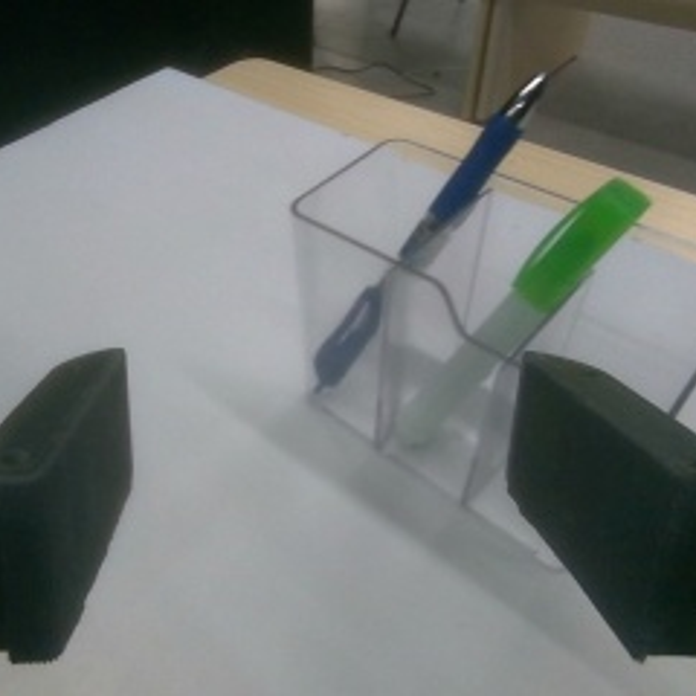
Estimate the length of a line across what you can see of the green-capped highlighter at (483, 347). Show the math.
Actual size ≈ 11.3 cm
Opposite edges: (402, 438), (629, 186)
Size in pixels = √((629 − 402)² + (438 − 186)²) = 339 px
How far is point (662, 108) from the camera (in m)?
1.751
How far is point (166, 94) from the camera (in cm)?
50.9
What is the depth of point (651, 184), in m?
0.411
